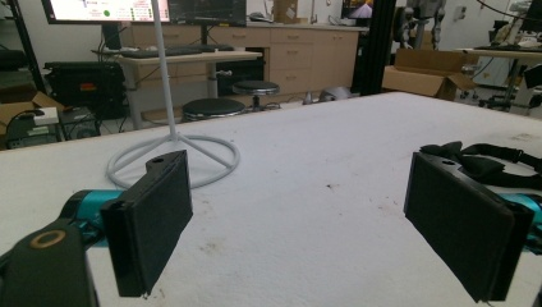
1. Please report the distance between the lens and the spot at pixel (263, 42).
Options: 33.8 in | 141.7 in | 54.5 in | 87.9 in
87.9 in
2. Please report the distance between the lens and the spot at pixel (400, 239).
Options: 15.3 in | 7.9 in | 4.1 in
7.9 in
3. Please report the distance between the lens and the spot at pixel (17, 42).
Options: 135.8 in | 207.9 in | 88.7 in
88.7 in
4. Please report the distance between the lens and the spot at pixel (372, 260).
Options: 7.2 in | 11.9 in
7.2 in
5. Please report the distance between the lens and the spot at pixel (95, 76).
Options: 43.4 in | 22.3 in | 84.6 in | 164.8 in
84.6 in
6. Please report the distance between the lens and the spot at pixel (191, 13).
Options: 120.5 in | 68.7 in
68.7 in
